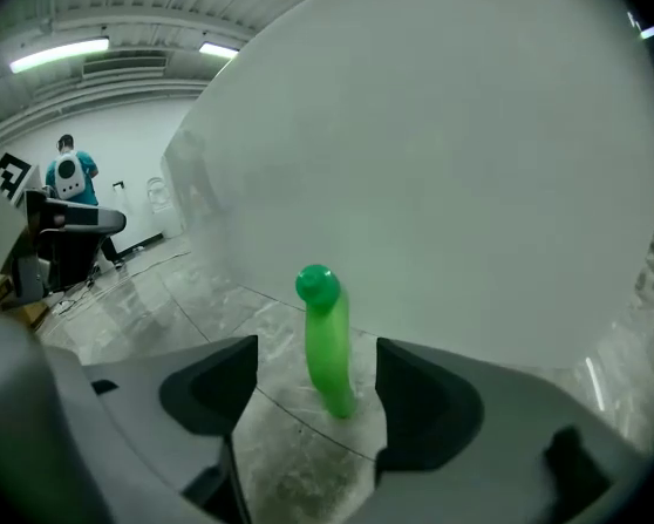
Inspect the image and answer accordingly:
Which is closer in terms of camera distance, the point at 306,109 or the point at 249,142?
the point at 306,109

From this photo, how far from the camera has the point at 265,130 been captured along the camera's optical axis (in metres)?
0.236

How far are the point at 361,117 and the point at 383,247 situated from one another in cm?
17.0

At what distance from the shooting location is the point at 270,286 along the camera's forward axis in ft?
1.561

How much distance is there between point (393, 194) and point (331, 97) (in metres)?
0.144

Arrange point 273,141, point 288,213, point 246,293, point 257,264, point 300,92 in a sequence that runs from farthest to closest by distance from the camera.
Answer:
point 246,293 > point 257,264 > point 288,213 > point 273,141 > point 300,92

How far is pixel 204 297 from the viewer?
0.558 m

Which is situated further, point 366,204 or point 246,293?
point 246,293

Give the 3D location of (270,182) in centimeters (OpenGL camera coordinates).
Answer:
(-10.1, 14.2, -28.8)

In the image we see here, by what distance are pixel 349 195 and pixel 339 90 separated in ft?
0.442

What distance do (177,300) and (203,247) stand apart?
0.786ft

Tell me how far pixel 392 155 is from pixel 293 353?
0.375m

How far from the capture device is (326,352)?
5.62 inches

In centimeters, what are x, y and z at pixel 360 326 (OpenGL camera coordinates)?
(7.0, -13.4, -35.6)

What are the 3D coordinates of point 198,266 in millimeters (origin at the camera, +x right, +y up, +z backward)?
(-686, -32, -816)

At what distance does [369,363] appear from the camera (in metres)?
0.289

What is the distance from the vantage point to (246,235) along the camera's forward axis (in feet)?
1.346

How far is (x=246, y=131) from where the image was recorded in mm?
252

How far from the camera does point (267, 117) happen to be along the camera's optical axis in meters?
0.220

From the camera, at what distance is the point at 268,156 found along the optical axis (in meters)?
0.260

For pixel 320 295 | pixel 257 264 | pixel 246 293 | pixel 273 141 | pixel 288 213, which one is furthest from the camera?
pixel 246 293

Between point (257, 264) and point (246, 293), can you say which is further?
point (246, 293)

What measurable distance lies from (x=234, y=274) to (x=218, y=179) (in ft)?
1.094
